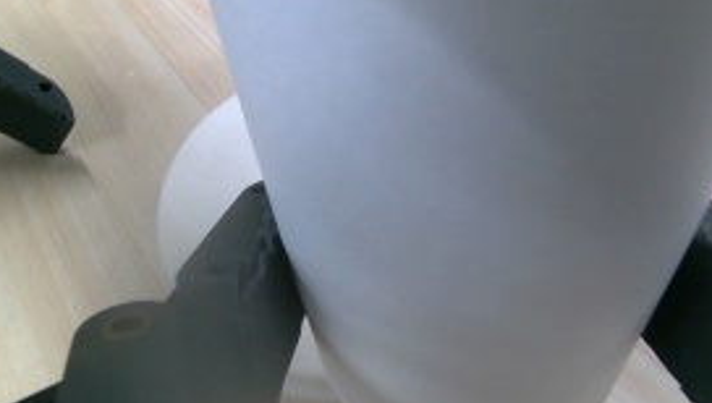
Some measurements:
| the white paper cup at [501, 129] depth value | 0.042 meters |
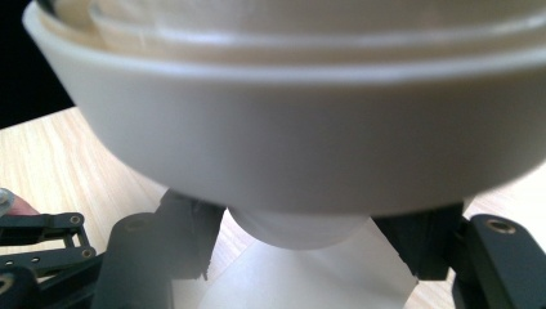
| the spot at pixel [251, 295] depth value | 0.181 meters |
